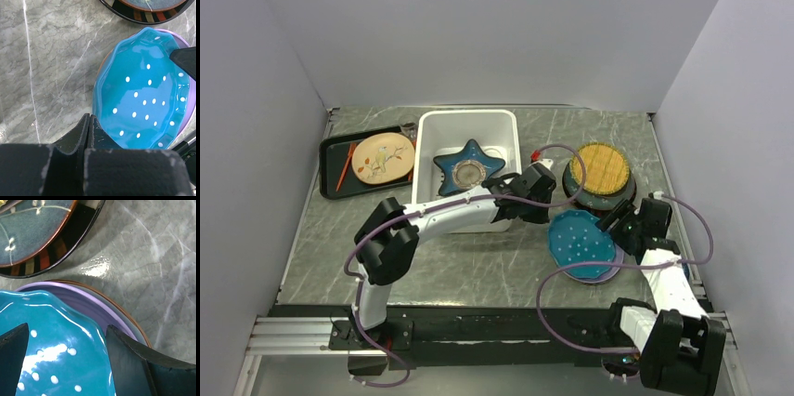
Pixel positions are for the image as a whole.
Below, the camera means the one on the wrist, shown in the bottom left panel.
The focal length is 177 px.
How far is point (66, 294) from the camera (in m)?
0.171
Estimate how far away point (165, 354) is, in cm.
16.4
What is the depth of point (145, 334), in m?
0.169
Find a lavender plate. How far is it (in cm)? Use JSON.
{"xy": [105, 312], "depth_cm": 14.9}
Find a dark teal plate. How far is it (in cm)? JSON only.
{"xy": [6, 240], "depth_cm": 17.7}
